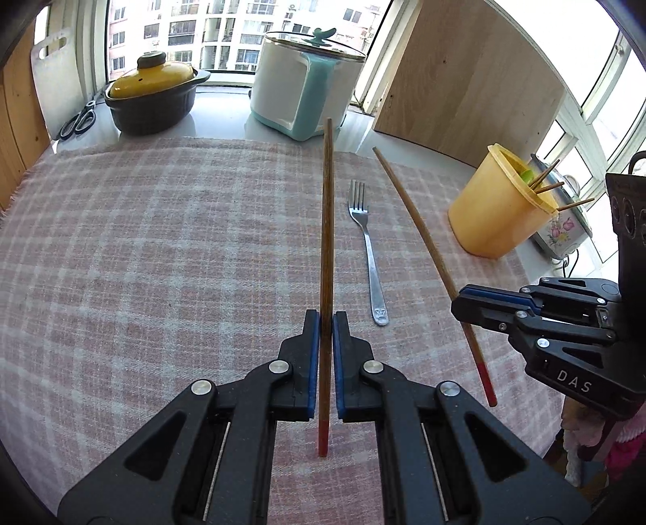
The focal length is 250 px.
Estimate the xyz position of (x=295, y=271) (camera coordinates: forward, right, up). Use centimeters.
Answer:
(23.3, -2.7, -1.5)

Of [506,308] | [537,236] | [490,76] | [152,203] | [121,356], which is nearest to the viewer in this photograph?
[506,308]

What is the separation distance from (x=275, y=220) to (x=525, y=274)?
0.447 m

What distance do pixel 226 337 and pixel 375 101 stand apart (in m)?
0.539

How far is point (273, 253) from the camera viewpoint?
23.6 cm

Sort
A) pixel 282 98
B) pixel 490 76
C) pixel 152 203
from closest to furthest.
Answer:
pixel 152 203, pixel 282 98, pixel 490 76

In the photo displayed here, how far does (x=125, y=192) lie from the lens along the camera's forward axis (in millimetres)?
218

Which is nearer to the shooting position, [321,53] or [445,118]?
[321,53]

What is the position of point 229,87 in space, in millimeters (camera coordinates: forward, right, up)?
(416, -202, 359)

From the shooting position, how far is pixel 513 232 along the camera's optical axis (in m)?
0.271

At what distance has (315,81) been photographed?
252mm

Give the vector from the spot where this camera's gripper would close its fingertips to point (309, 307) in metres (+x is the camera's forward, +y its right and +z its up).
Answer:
(0.087, -0.012, -0.011)

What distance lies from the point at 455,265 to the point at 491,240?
7.0cm

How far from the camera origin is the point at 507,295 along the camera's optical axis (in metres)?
0.122

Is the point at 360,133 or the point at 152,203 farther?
the point at 360,133

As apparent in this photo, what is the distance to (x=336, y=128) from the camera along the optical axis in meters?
0.395

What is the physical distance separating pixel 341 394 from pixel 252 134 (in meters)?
0.369

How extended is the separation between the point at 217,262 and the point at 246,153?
0.171 meters

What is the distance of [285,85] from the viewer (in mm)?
288

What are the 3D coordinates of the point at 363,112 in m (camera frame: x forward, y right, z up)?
(0.508, 0.092, 0.331)

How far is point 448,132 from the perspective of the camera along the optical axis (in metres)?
0.474

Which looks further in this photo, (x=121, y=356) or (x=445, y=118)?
(x=445, y=118)

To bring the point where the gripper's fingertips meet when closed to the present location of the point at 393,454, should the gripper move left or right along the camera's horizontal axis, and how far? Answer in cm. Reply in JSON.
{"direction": "right", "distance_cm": 1.7}

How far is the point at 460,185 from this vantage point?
0.444 m

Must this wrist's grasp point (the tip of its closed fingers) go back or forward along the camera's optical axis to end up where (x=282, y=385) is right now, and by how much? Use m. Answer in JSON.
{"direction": "back", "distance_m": 0.057}

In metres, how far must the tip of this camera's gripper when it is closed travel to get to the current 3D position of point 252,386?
0.067

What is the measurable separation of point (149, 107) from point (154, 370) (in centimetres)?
33.4
